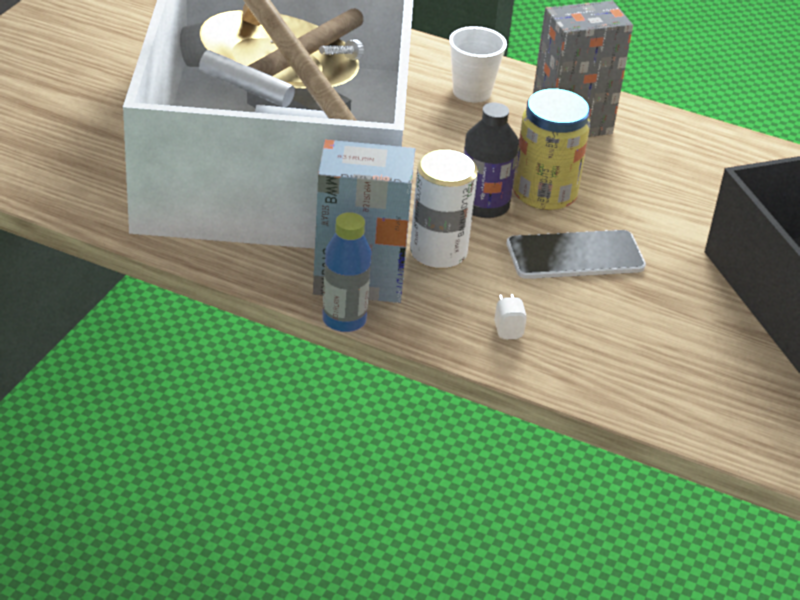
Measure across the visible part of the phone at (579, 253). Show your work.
Actual size ≈ 15.2 cm
Endpoints: (511, 257), (639, 250)
Size in the image = √((639 - 511)² + (257 - 250)²) = 128 px
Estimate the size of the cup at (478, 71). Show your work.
Actual size ≈ 9.7 cm
Endpoints: (478, 27), (478, 101)
Size in the image = 101 - 27 = 74 px
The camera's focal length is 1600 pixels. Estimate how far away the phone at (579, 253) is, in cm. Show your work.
Distance = focal length × actual size / size in the image = 1600 × 15.2 / 128 = 190.0 cm
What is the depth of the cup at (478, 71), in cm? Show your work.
Distance = focal length × actual size / size in the image = 1600 × 9.7 / 74 = 209.7 cm
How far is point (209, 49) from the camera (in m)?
1.870
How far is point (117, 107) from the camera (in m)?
2.010
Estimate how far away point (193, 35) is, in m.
1.999
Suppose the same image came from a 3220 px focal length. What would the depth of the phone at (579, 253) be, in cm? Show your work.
Distance = focal length × actual size / size in the image = 3220 × 15.2 / 128 = 382.4 cm
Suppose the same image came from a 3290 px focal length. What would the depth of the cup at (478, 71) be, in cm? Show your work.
Distance = focal length × actual size / size in the image = 3290 × 9.7 / 74 = 431.3 cm
